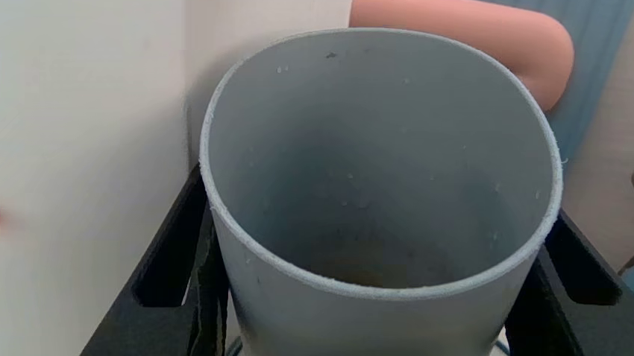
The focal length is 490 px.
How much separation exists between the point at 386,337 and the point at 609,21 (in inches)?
45.72

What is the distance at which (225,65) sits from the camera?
118mm

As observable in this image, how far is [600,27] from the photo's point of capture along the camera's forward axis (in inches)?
40.18

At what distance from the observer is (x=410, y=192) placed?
14.3 centimetres

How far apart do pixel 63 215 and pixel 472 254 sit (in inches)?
4.03

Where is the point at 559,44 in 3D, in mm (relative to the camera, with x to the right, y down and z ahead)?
(508, -279, 1019)

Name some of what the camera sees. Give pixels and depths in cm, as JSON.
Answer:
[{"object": "cup", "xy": [378, 205], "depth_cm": 15.1}]

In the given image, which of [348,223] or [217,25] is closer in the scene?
[217,25]

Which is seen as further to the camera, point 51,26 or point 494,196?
point 494,196

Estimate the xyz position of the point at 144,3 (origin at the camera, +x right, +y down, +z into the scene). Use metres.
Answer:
(-0.034, -0.034, 0.096)

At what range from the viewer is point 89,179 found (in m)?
0.106

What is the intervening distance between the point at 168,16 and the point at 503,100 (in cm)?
7.5

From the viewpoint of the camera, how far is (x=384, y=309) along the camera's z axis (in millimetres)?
74

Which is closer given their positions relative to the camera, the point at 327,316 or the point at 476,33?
the point at 327,316

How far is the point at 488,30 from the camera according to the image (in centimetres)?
101.7

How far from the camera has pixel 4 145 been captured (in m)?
0.098

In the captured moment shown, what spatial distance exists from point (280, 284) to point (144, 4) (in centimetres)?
6.1

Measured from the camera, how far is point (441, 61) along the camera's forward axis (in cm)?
12.1
